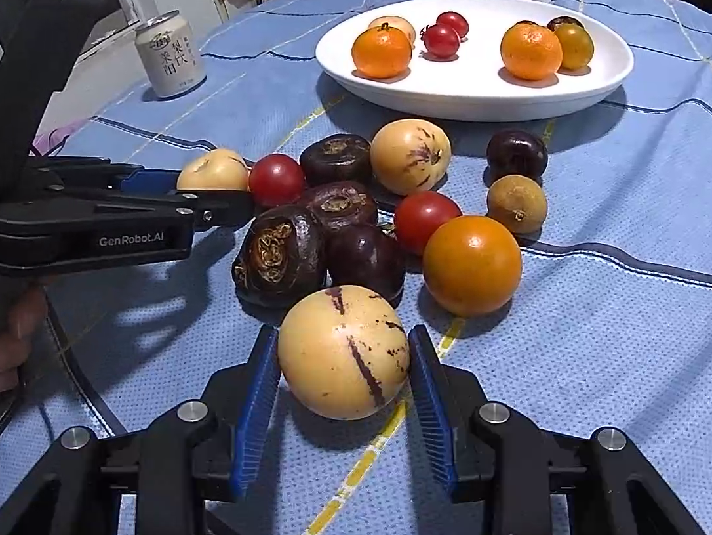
**To grasp the orange tomato, what opening width is needed?**
1.5 inches

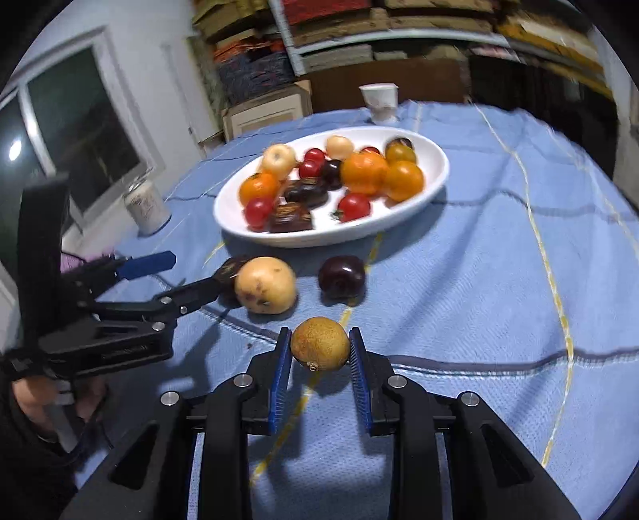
**To grasp the small brown longan, what opening width is needed?**
1.1 inches

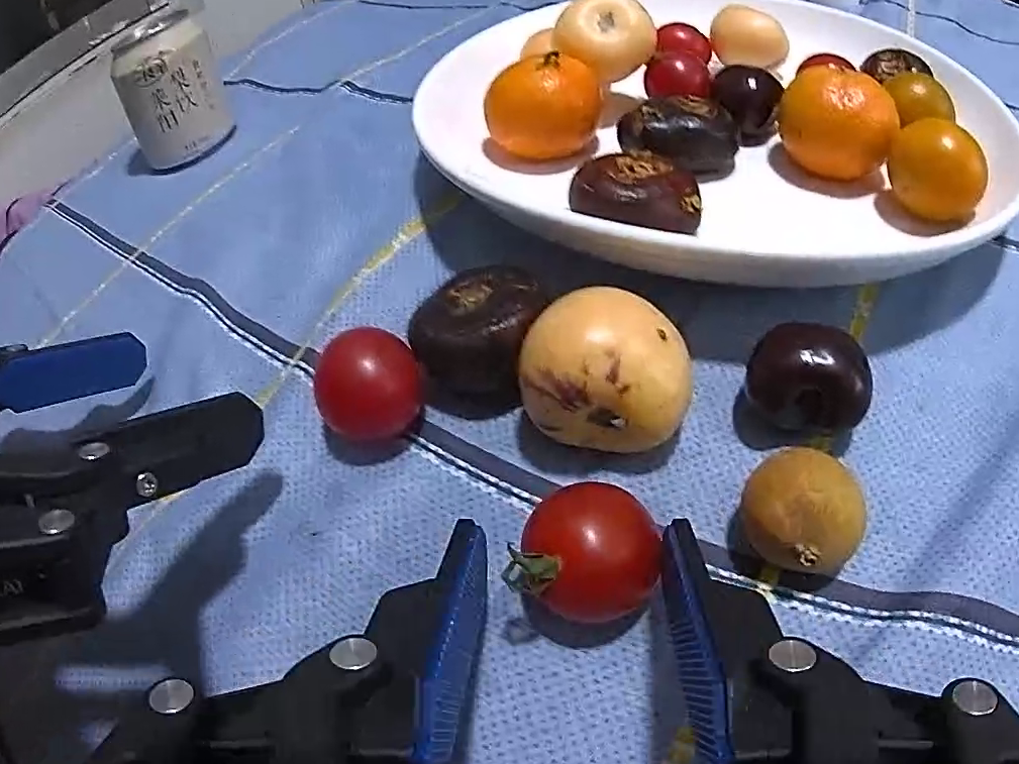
**To grasp the tomato, what opening width is needed?**
1.1 inches

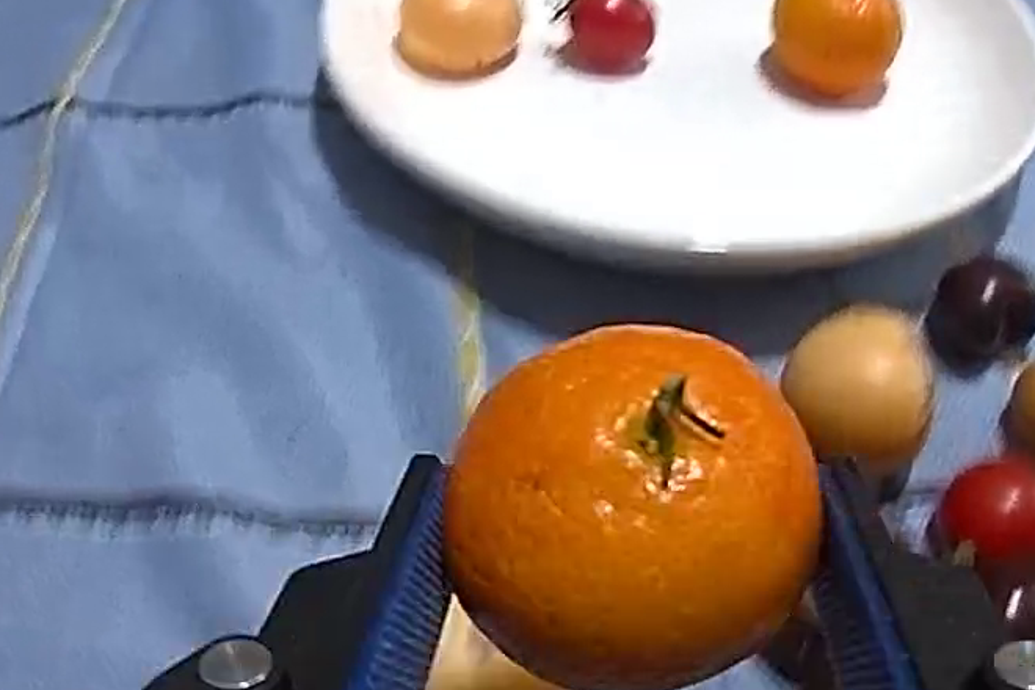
**To grasp the large orange mandarin, what opening width is needed?**
1.7 inches

